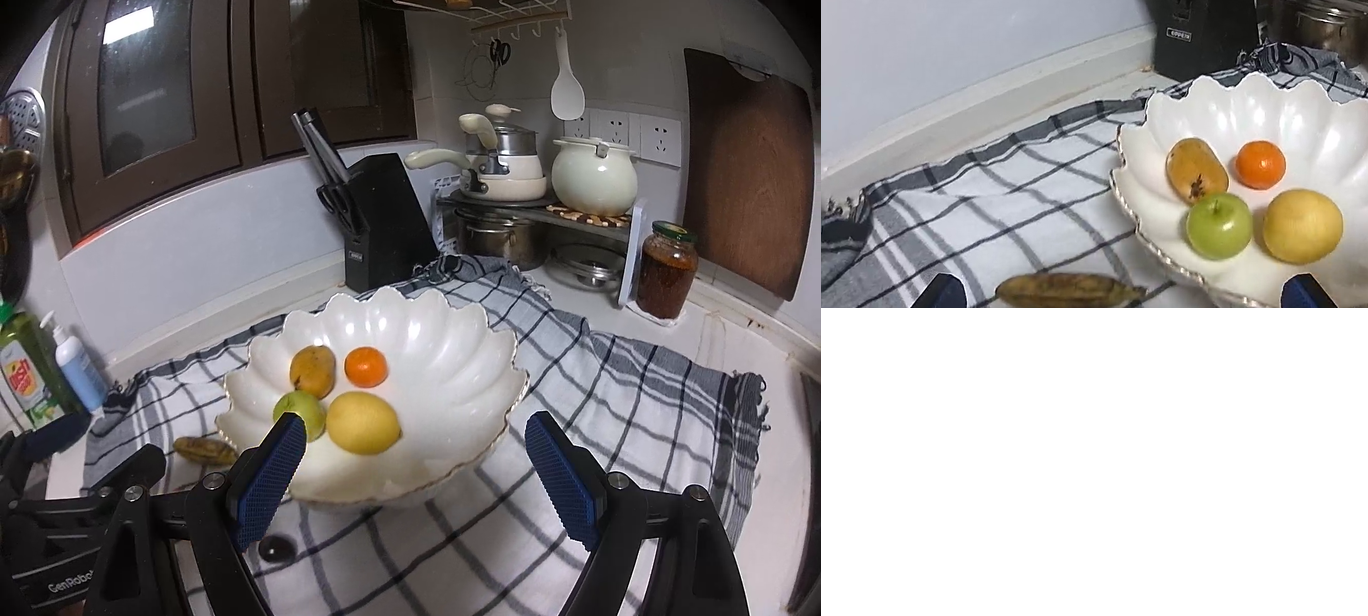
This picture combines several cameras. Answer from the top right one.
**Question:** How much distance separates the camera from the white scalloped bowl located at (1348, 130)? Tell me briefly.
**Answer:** Roughly 0.35 m from the viewpoint.

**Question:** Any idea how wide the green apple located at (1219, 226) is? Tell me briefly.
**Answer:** About 0.05 m, judging by the image.

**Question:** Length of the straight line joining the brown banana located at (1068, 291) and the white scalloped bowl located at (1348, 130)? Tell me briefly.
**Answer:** About 0.31 m.

